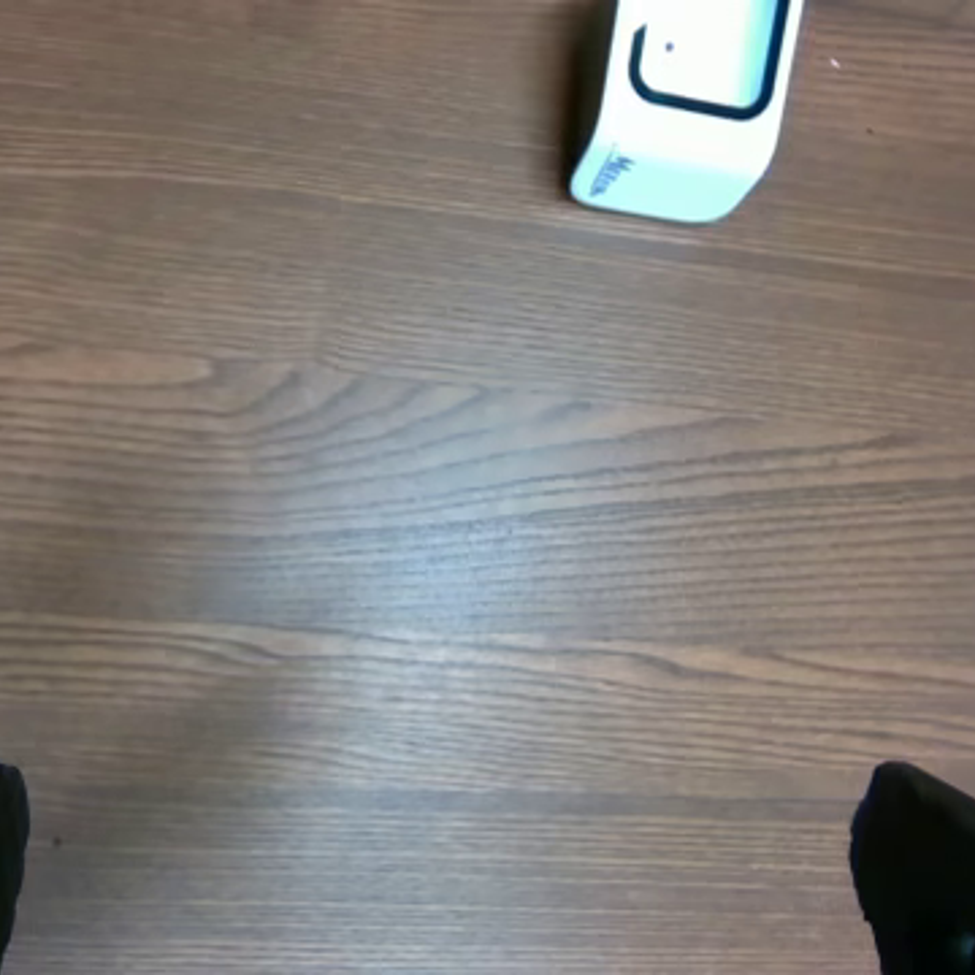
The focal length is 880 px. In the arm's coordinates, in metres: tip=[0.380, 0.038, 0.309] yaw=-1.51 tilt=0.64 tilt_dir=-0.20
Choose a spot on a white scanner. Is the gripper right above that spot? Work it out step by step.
White scanner: at (686, 85)
Going straight down, the gripper lands at: (289, 672)
Error right in the picture ≈ 0.169 m
Error up in the picture ≈ 0.271 m
Picture right, in the arm's axes = (cos(yaw), sin(yaw)) = (cos(-1.51), sin(-1.51)) = (0.061, -0.998)
Picture up, in the arm's axes = (-sin(yaw), cos(yaw)) = (0.998, 0.061)
Move = error right × picture right + error up × picture up = 0.169 × (0.061, -0.998) + 0.271 × (0.998, 0.061) = (0.281, -0.152) m
New position = tip + move = (0.380, 0.038) + (0.281, -0.152) = (0.661, -0.114) m
Length of the move = √(0.281² + (-0.152)²) = 0.319 m
Lined up (within 0.02 m)? 0.319 ≥ 0.02, so no
